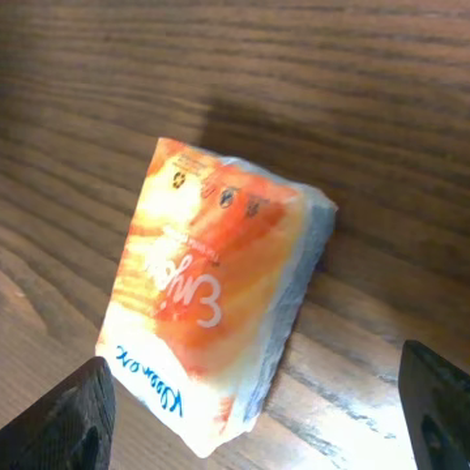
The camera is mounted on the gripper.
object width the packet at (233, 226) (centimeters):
5.3
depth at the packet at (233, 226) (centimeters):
10.4
